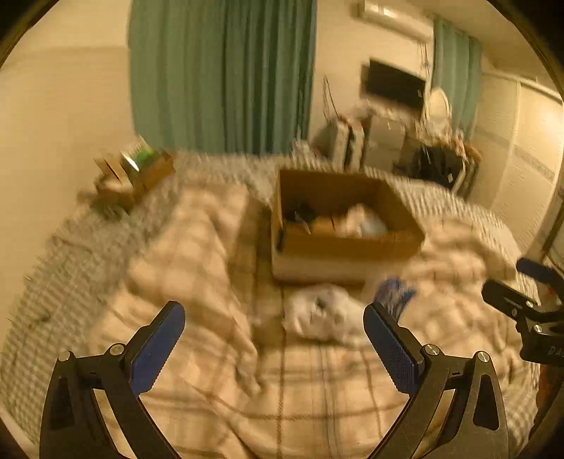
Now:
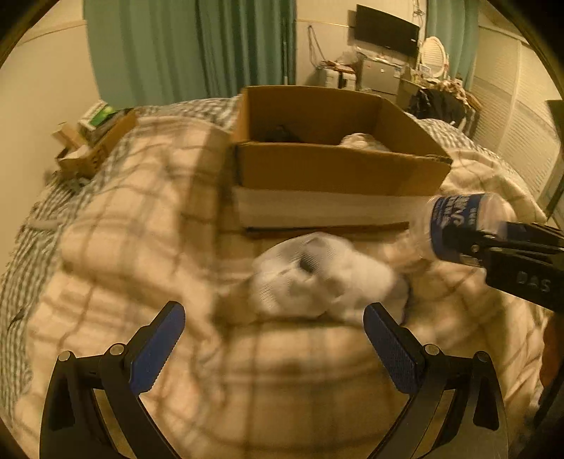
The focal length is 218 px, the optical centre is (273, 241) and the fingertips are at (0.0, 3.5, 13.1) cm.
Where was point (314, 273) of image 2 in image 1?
[326, 310]
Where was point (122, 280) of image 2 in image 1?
[192, 307]
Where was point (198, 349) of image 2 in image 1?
[241, 359]
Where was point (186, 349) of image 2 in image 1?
[232, 358]
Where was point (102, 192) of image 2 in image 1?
[164, 237]
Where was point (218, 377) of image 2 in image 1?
[255, 378]
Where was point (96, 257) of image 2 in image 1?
[172, 287]
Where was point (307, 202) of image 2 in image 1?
[321, 265]
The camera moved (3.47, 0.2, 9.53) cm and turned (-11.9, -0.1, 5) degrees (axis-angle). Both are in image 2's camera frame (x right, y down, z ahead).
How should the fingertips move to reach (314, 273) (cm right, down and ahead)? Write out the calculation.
In image 1: (326, 310)
Lens distortion: too large to triangulate
Estimated depth ≈ 13.6 cm
Right of the camera = (x - centre x) × depth / focal length = (314 - 273) × 13.6 / 218 = 2.6 cm
Down from the camera = (y - centre y) × depth / focal length = (273 - 241) × 13.6 / 218 = 2.0 cm
Offset = (right, down, depth) - fingertips = (2.6, 2.0, 13.6) - (0.0, 3.5, 13.1) = (2.6, -1.5, 0.5) cm
If I closed now, would that point be between the fingertips? maybe
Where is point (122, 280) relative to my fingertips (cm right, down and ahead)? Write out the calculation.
In image 1: (192, 307)
Lens distortion: too large to triangulate
Estimated depth ≈ 14.5 cm
Right of the camera ≈ -12.4 cm
Down from the camera ≈ 3.2 cm
Offset = (right, down, depth) - fingertips = (-12.4, 3.2, 14.5) - (0.0, 3.5, 13.1) = (-12.4, -0.3, 1.4) cm
If I closed now, would that point be between the fingertips? no
